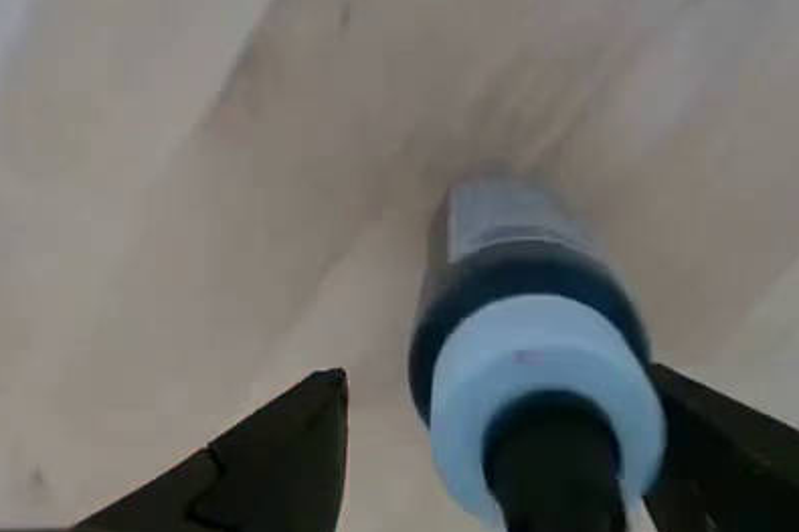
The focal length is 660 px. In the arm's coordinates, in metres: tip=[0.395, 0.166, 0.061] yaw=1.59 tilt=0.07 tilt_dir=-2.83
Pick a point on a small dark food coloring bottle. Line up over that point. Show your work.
Small dark food coloring bottle: at (526, 334)
Where the gripper would land: (480, 382)
Error right in the picture ≈ 0.002 m
Error up in the picture ≈ 0.020 m
Picture right, in the arm's axes = (cos(yaw), sin(yaw)) = (cos(1.59), sin(1.59)) = (-0.019, 1.000)
Picture up, in the arm's axes = (-sin(yaw), cos(yaw)) = (-1.000, -0.019)
Move = error right · picture right + error up · picture up = 0.002 · (-0.019, 1.000) + 0.020 · (-1.000, -0.019) = (-0.020, 0.002) m
Target = tip + move = (0.395, 0.166) + (-0.020, 0.002) = (0.375, 0.168) m
Distance to move = √((-0.020)² + 0.002²) = 0.02010 m
Already lined up (within 0.02 m)? 0.02010 ≥ 0.02, so no
